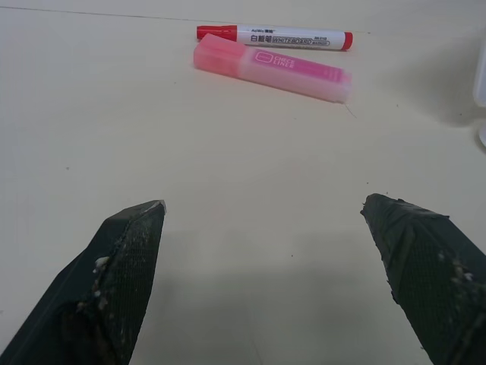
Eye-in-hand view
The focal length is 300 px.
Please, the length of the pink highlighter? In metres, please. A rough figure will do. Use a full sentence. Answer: The length of the pink highlighter is about 0.10 meters.
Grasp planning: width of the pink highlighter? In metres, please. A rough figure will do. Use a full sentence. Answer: A grasp on the pink highlighter requires a jaw opening of about 0.02 meters.
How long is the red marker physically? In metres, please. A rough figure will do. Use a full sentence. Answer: From one end to the other, the red marker is roughly 0.12 meters.
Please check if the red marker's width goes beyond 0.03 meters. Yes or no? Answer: No
